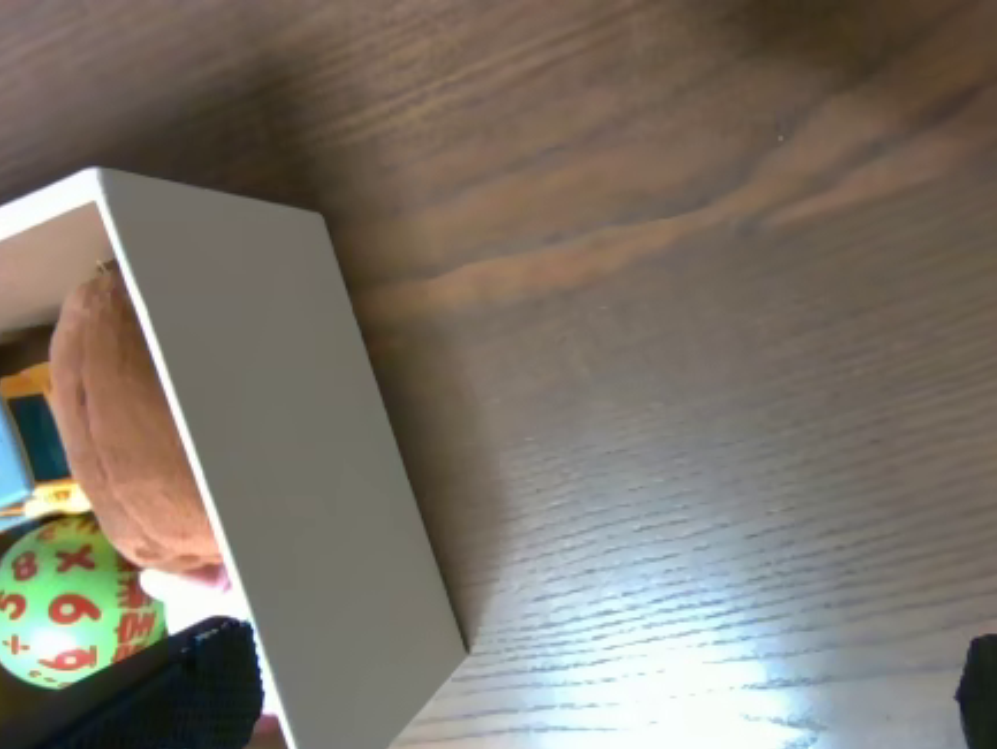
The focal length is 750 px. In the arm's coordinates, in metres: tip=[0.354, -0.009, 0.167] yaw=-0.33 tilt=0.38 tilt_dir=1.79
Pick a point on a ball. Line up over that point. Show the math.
Ball: pixel (70, 618)
Where the gripper would land: (708, 458)
Offset right in the image ≈ -0.225 m
Offset up in the image ≈ -0.060 m
Image right, in the arm's axes = (cos(yaw), sin(yaw)) = (cos(-0.33), sin(-0.33)) = (0.946, -0.324)
Image up, in the arm's axes = (-sin(yaw), cos(yaw)) = (0.324, 0.946)
Move = offset right × image right + offset up × image up = -0.225 × (0.946, -0.324) + (-0.060) × (0.324, 0.946) = (-0.232, 0.016) m
New position = tip + move = (0.354, -0.009) + (-0.232, 0.016) = (0.122, 0.007) m
Distance to move = √((-0.232)² + 0.016²) = 0.233 m
Lined up before moving (within 0.02 m)? 0.233 ≥ 0.02, so no
